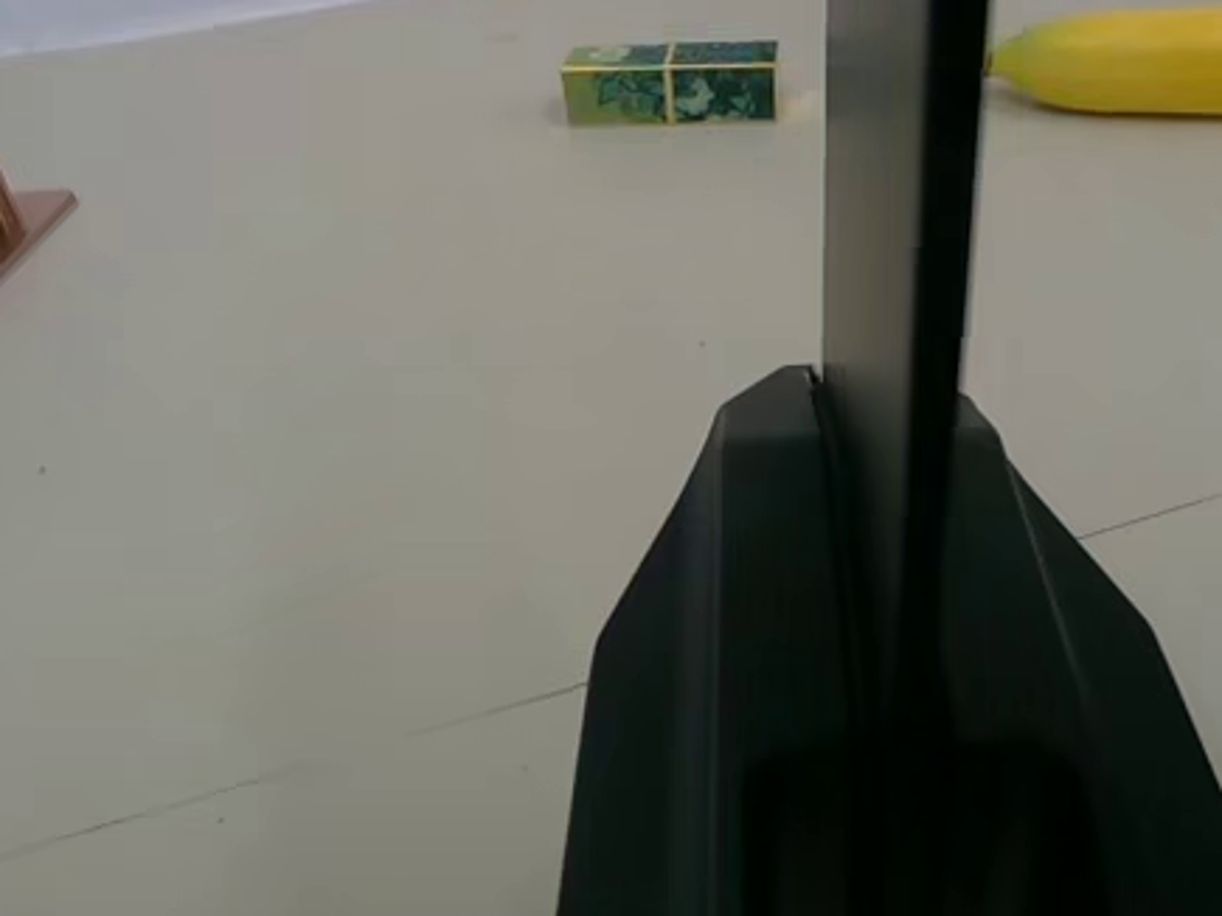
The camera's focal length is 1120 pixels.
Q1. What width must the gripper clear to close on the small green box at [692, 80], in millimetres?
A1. Close to 27 mm.

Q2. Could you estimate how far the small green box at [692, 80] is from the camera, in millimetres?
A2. Close to 369 mm.

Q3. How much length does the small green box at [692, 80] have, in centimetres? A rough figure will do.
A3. Roughly 7 cm at its longest.

